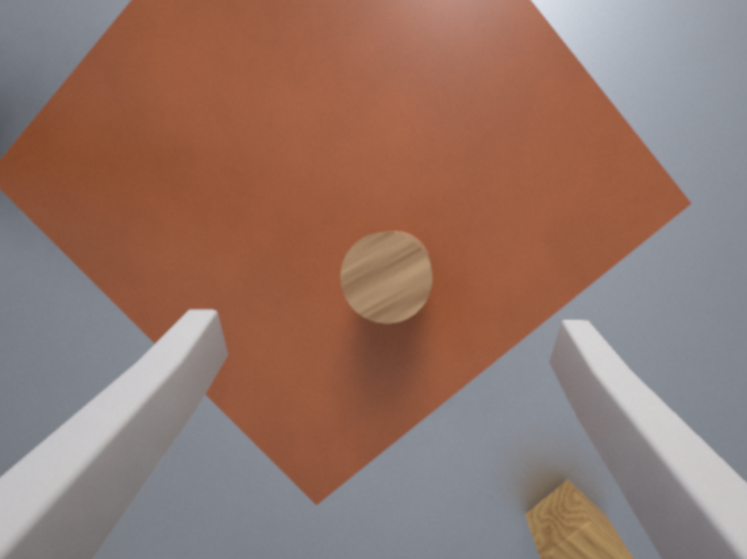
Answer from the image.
Which one's closer to my fingers, the cylinder or the block? cylinder
What lateral and vertical jog brings the TCP onto the line toward the spot at pixel column 497, row 512? Measure in cm. No need to be exact. 6 right, 17 down
